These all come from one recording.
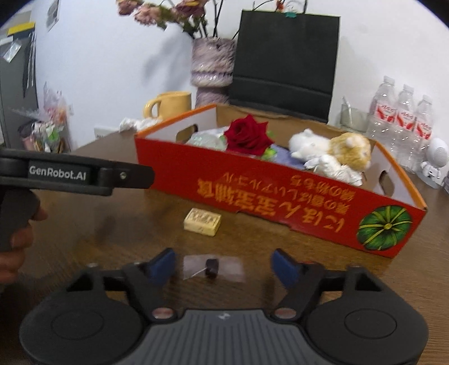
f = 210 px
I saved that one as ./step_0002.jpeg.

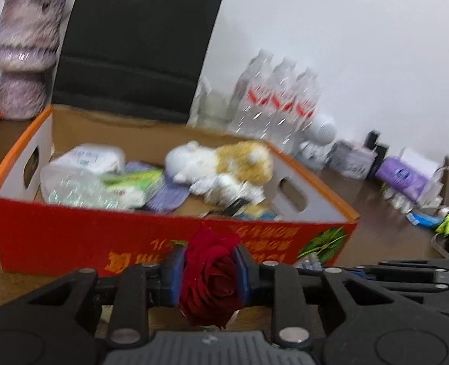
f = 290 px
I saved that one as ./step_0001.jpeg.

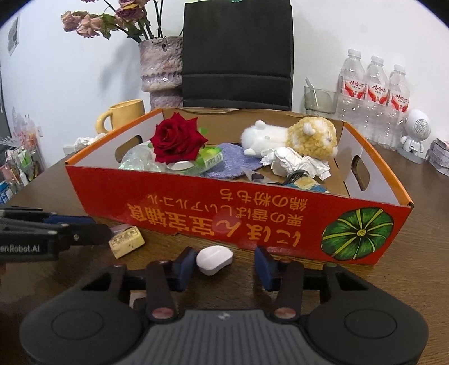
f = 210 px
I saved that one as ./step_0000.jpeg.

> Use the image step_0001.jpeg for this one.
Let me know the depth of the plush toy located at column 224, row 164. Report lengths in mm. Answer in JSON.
{"estimate_mm": 365}
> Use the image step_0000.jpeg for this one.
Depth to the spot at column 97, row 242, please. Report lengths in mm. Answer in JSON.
{"estimate_mm": 152}
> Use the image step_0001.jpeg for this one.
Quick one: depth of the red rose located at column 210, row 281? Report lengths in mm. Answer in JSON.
{"estimate_mm": 133}
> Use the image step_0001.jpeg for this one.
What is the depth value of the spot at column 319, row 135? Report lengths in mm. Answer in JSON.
{"estimate_mm": 668}
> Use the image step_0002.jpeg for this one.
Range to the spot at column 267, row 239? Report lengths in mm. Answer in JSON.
{"estimate_mm": 197}
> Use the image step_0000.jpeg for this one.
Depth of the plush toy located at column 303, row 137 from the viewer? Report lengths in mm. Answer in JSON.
{"estimate_mm": 218}
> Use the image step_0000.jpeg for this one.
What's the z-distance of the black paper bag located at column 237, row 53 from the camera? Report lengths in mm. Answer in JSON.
{"estimate_mm": 361}
